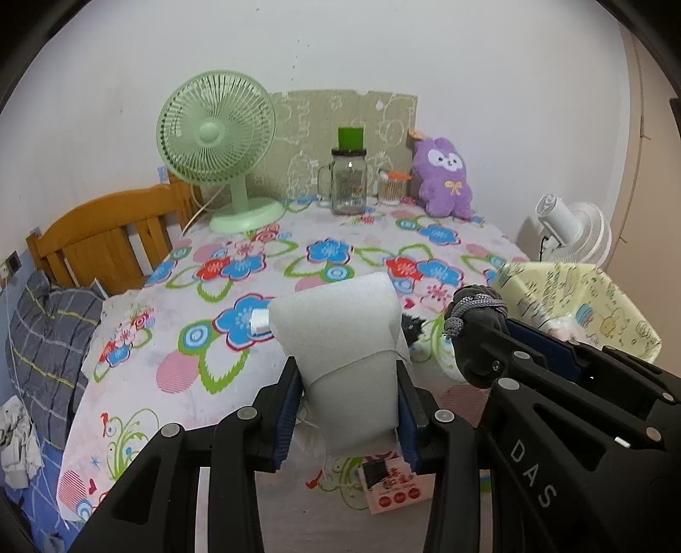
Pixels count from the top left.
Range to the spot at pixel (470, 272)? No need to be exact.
37 centimetres
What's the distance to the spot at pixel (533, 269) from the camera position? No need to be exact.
21 centimetres
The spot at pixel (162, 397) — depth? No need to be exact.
20 centimetres
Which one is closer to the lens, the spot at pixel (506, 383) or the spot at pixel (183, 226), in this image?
the spot at pixel (506, 383)
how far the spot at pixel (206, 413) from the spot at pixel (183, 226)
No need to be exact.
57 centimetres
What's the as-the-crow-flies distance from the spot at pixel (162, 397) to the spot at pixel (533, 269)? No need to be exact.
39 centimetres
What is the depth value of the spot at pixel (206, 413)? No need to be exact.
20 centimetres
